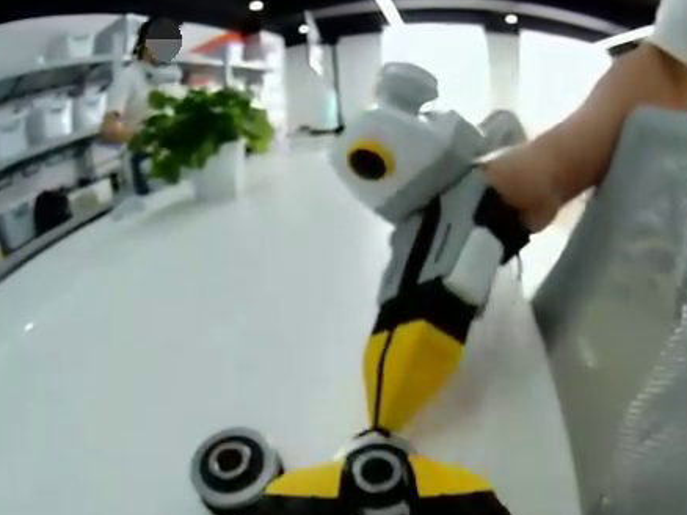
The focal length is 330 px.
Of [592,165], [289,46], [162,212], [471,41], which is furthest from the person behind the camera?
[289,46]

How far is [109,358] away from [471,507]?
28.5 cm

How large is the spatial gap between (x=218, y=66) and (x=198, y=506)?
3.76 meters

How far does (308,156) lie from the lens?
4.661ft

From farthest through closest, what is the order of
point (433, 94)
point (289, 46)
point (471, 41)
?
point (289, 46), point (471, 41), point (433, 94)

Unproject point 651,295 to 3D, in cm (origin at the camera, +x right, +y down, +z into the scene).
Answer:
(18.4, 1.4, 13.7)

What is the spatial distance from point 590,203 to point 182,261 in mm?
454

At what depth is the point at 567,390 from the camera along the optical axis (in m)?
0.17

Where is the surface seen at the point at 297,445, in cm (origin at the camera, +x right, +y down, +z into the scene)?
(-2.5, 9.1, 14.5)

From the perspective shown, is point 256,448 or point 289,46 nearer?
point 256,448

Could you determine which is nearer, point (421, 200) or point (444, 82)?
point (421, 200)

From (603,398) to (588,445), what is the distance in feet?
0.11

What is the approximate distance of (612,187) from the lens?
7.36 inches

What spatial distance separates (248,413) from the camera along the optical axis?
0.550 ft

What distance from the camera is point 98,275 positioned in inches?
16.59

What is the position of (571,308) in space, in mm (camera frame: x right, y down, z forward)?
(171, 33, 207)

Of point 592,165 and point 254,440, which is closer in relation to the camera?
point 254,440

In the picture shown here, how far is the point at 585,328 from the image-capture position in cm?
18.5

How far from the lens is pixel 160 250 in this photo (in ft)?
1.54

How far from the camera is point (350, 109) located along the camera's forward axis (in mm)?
4903

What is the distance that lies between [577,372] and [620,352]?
0.03 meters

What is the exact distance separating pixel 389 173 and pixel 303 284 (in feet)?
0.51

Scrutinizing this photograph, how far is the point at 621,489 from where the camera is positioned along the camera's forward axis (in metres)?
0.09
